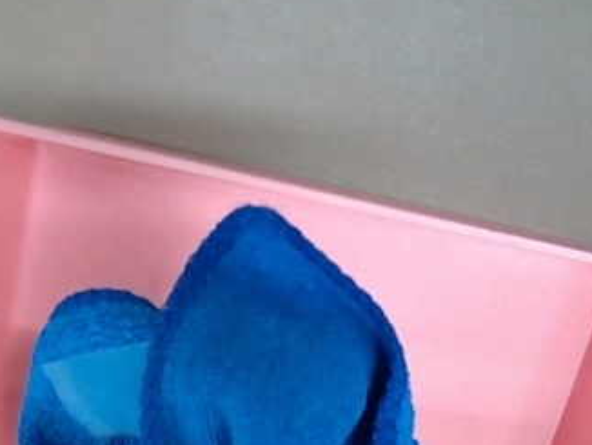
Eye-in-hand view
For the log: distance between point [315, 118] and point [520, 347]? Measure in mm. 160 millimetres
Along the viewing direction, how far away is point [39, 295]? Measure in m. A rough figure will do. 0.34 metres
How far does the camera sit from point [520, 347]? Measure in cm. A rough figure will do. 36 centimetres
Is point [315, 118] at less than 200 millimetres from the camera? No
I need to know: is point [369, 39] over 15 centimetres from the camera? Yes
